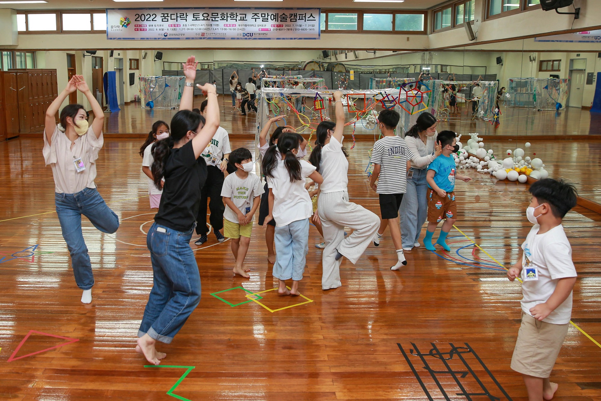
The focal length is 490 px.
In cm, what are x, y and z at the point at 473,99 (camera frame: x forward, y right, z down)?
(1260, 443, -258)

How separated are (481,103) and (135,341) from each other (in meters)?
11.4

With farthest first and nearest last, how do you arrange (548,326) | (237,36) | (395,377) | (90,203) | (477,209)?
(237,36)
(477,209)
(90,203)
(395,377)
(548,326)

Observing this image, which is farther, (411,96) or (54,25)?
(54,25)

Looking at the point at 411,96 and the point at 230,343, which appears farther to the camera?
the point at 411,96

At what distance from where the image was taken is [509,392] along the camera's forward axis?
110 inches

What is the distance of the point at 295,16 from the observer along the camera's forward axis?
12.2m

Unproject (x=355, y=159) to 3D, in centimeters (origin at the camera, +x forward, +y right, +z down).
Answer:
(1084, 122, -90)

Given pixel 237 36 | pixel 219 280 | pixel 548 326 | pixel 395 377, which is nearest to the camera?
pixel 548 326

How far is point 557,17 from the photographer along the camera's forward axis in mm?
7613

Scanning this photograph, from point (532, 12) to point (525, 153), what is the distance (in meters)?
3.34

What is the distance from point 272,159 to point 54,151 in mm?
1573

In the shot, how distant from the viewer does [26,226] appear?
19.2 feet

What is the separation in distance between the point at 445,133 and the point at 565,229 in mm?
2588

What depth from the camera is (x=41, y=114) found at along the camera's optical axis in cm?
1369

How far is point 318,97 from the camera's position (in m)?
8.08

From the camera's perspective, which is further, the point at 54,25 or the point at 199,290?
the point at 54,25

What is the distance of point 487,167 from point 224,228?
726cm

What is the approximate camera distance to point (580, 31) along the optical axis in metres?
7.25

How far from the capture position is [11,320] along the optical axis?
358cm

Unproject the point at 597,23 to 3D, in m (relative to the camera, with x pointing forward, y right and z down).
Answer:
(6.75, 4.07, -2.42)

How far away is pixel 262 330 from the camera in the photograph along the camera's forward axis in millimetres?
3490

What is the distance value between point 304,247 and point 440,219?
6.08ft
